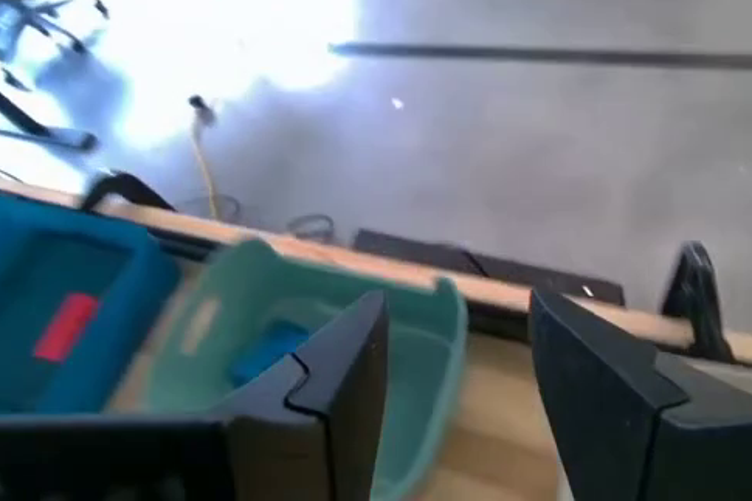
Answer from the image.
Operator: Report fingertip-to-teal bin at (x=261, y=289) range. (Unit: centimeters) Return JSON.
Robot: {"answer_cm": 34.0}
